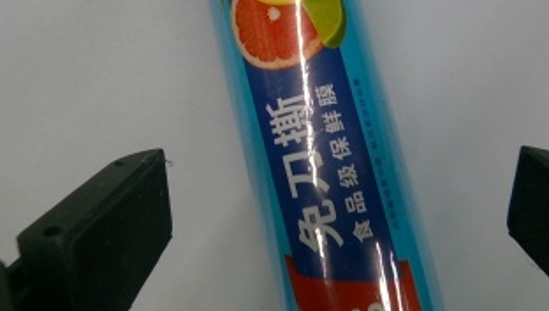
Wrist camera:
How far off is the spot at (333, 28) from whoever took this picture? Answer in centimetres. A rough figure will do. ~12 centimetres
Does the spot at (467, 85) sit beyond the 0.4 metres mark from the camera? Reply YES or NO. NO
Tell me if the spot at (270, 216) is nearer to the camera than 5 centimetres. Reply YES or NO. NO
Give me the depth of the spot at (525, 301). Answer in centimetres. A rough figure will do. ~17 centimetres
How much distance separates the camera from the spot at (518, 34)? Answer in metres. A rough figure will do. ~0.17 metres
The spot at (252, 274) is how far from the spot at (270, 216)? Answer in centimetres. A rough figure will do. ~6 centimetres
